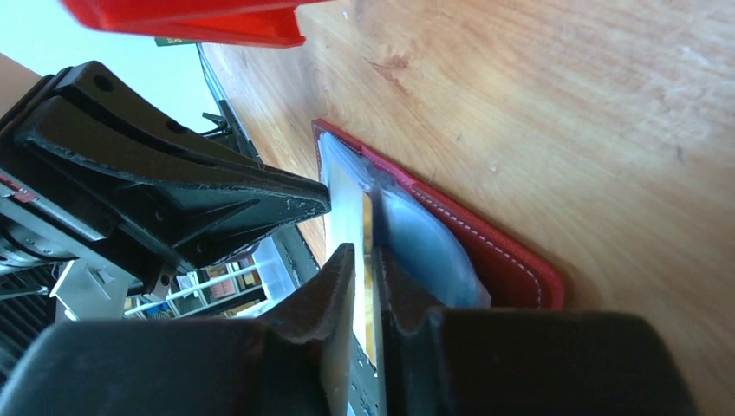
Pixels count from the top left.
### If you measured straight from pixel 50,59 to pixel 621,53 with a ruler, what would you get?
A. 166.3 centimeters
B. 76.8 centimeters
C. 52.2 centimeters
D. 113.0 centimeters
B

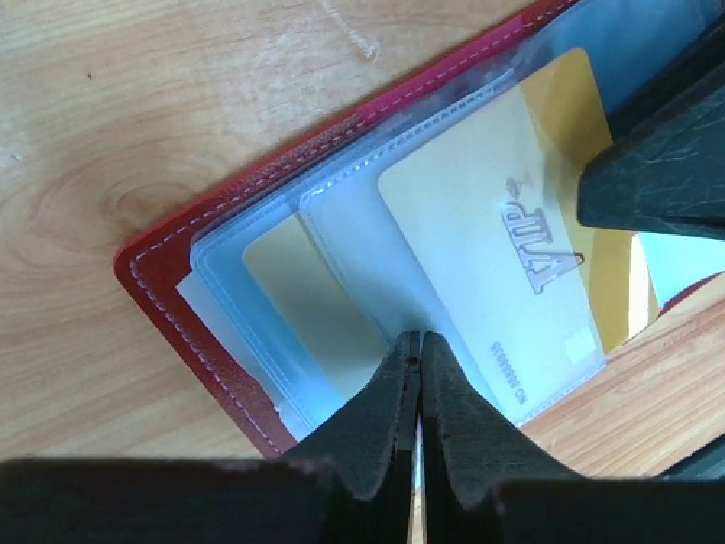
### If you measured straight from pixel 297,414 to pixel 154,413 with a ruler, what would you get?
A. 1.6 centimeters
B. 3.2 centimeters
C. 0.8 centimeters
B

